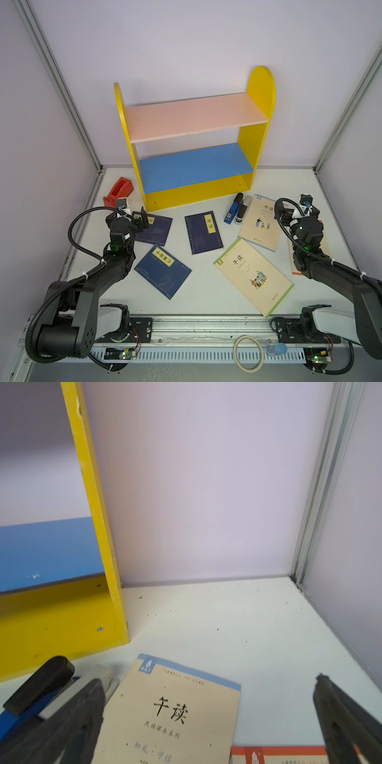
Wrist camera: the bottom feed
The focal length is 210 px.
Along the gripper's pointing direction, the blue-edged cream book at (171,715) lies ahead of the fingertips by 9.3 centimeters.
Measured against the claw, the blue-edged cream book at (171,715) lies left.
